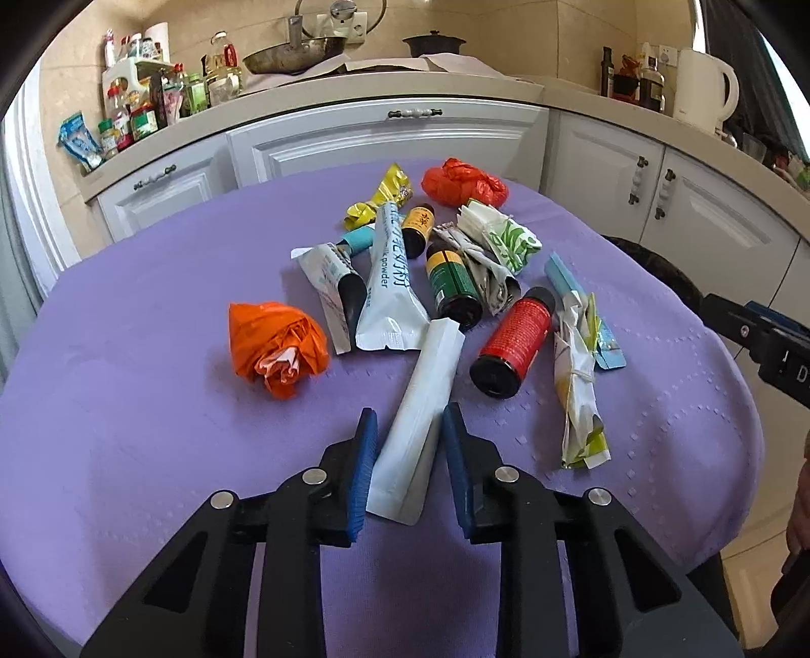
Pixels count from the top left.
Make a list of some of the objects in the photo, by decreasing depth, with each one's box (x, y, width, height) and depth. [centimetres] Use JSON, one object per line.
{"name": "yellow crumpled wrapper", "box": [344, 163, 69, 68], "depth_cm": 26.9}
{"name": "red crumpled plastic bag", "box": [422, 158, 87, 50], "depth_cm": 24.8}
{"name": "small brown bottle", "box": [402, 203, 33, 57], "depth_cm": 20.5}
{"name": "red bottle", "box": [470, 287, 86, 112], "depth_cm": 12.1}
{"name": "orange crumpled wrapper", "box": [229, 302, 101, 97], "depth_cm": 11.5}

